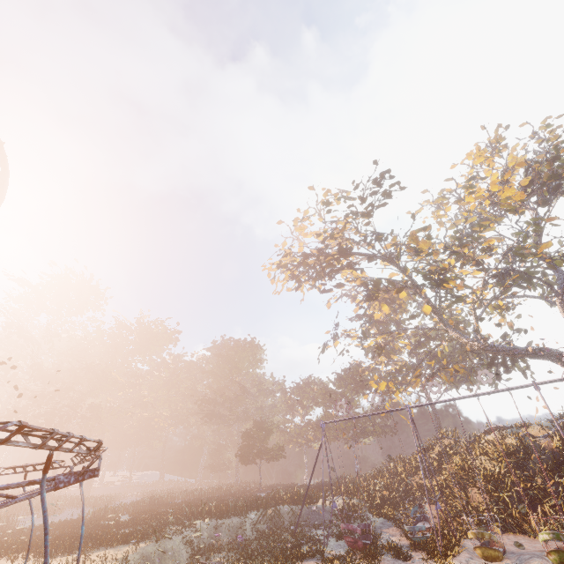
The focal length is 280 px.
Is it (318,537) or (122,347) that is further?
(122,347)

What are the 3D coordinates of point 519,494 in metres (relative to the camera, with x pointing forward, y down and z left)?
(16.17, 12.20, -13.62)

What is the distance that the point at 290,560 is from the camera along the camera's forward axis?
42.8 ft

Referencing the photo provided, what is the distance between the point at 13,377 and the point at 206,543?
51.2 metres

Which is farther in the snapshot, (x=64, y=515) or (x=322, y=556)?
(x=64, y=515)

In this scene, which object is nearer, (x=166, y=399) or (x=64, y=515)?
(x=64, y=515)

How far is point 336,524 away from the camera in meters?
19.6

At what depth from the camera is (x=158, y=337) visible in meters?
70.6

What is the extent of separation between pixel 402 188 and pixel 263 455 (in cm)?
3721

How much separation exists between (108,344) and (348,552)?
5914 centimetres

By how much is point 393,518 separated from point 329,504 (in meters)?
5.82

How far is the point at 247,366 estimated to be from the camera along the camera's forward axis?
57.8 m

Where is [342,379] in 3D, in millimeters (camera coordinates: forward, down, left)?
(56125, 19381, -12014)

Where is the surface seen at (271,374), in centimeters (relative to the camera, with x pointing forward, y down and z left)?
(6366, 2099, 229)

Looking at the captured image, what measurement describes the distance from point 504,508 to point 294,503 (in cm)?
1484

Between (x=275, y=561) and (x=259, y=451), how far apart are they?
26937 millimetres

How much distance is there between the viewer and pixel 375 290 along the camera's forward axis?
28.9 m

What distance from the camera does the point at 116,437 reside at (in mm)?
73812

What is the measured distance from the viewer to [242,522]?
1941 centimetres

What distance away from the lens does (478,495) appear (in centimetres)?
1733

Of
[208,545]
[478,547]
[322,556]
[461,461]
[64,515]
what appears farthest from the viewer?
[64,515]

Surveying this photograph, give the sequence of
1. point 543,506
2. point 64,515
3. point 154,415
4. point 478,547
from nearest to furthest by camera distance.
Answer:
point 478,547, point 543,506, point 64,515, point 154,415

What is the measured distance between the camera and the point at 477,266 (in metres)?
24.7
